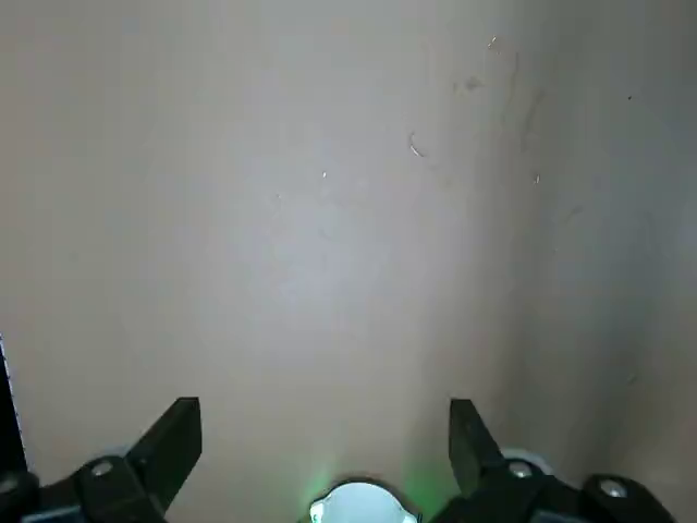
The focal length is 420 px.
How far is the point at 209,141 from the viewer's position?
1.961ft

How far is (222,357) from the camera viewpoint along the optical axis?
2.293 ft

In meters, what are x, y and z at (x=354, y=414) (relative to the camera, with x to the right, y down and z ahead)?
(0.007, 0.243, 0.698)

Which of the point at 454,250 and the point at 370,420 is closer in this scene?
the point at 454,250

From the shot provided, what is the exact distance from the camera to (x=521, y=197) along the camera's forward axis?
56.7 cm

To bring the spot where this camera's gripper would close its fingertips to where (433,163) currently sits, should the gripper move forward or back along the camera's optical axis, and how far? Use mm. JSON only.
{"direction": "forward", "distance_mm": 413}

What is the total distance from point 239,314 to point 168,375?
0.183 m

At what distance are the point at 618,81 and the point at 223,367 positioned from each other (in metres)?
0.696

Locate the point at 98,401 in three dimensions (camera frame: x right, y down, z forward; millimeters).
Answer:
(-457, 243, 760)

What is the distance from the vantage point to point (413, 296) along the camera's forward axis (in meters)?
0.627

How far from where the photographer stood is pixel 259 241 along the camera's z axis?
0.632m

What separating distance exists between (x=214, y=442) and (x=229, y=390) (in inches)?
4.64

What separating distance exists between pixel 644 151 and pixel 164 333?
0.747 m

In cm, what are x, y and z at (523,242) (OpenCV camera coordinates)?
(23.9, -3.5, 58.3)

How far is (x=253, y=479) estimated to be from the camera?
76.6 cm

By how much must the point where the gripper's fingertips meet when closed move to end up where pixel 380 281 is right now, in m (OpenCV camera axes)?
(0.053, -0.030, 0.471)

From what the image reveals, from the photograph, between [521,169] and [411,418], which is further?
[411,418]

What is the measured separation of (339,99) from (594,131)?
329 mm

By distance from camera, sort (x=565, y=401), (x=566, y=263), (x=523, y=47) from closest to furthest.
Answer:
1. (x=523, y=47)
2. (x=566, y=263)
3. (x=565, y=401)

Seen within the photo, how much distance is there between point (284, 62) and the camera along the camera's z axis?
555mm

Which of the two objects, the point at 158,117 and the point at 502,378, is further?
the point at 502,378

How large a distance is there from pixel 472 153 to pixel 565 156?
0.392ft

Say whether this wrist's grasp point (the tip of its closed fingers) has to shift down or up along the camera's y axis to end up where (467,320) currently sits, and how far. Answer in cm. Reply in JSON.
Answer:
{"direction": "down", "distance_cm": 2.8}

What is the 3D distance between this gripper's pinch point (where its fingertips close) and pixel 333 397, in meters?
0.562

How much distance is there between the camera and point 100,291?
69.2cm

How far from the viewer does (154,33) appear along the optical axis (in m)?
0.565

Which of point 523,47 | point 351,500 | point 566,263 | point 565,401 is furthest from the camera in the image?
point 351,500
